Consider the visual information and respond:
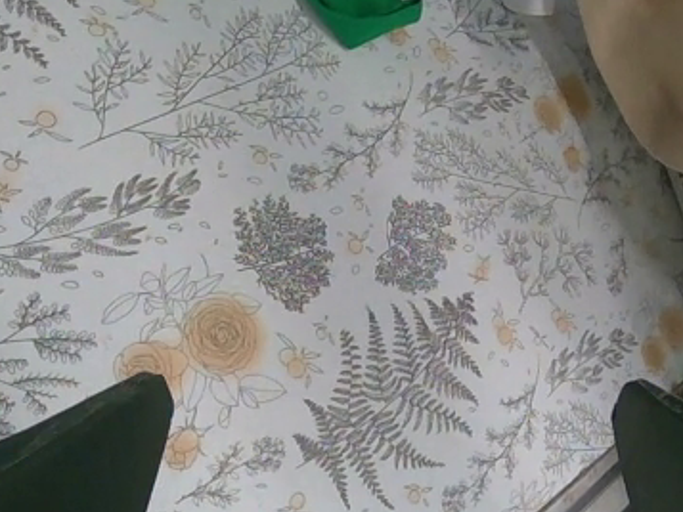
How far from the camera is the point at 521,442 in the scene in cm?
45.8

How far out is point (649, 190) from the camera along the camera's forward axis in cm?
60.9

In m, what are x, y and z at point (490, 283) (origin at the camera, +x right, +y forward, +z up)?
(0.098, 0.479, -0.018)

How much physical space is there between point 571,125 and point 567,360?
18.8 centimetres

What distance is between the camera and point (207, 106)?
0.40 metres

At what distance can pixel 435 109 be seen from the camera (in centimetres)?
49.1

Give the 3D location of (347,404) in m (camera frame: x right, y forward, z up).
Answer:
(0.003, 0.397, -0.080)

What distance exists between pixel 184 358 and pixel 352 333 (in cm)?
9.7

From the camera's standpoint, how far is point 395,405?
0.41m

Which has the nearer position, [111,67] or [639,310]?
[111,67]

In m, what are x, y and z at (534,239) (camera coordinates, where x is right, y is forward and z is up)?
(0.135, 0.512, 0.011)

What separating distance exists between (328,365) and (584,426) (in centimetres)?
20.8

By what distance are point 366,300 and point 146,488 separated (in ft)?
0.94

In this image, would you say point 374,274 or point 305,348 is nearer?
point 305,348

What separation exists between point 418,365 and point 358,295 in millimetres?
55

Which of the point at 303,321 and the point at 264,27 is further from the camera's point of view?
the point at 264,27

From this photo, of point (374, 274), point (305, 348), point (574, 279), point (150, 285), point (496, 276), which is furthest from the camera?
point (574, 279)

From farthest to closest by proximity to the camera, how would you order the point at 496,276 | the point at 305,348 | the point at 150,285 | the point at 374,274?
the point at 496,276 → the point at 374,274 → the point at 305,348 → the point at 150,285

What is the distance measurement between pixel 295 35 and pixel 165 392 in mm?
328

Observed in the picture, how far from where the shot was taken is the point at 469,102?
51.0cm

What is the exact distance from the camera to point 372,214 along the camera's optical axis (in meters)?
0.44

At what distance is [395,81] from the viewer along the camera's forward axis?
1.564ft

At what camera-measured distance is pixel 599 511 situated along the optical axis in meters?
0.48
